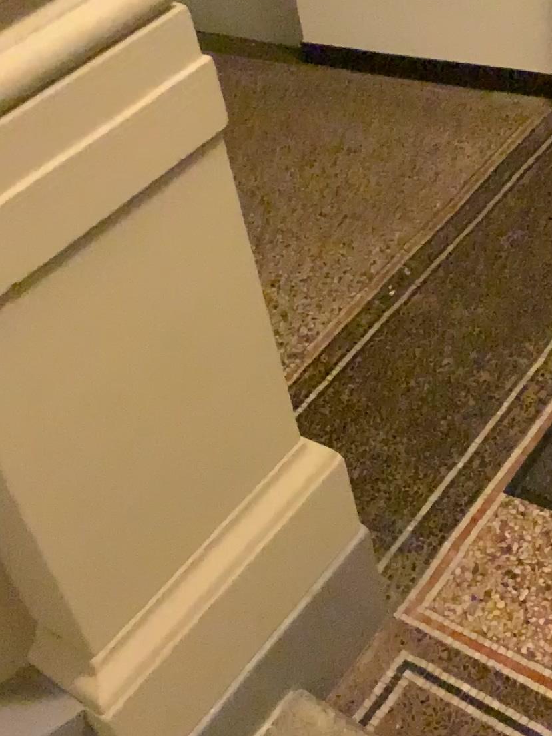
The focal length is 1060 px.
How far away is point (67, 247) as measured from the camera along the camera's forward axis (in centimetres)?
133

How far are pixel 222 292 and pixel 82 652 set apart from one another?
0.58 metres

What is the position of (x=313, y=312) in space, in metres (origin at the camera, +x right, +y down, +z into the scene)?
(0.10, -0.16, 3.01)

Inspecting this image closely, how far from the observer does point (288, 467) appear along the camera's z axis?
6.04 ft

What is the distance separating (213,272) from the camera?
1564 mm

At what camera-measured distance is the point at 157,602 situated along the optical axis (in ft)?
5.54

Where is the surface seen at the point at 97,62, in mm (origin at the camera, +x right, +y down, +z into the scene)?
(-216, -370, 1280)

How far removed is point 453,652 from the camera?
211cm

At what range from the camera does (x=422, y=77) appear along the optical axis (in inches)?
155

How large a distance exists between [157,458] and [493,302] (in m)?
1.55

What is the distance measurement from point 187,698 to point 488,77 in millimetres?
2731

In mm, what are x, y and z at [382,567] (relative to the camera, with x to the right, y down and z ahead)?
(226, 422, 2258)

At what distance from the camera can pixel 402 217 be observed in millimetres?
3296

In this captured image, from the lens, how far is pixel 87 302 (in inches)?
54.7

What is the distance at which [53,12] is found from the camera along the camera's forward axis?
1.26 meters
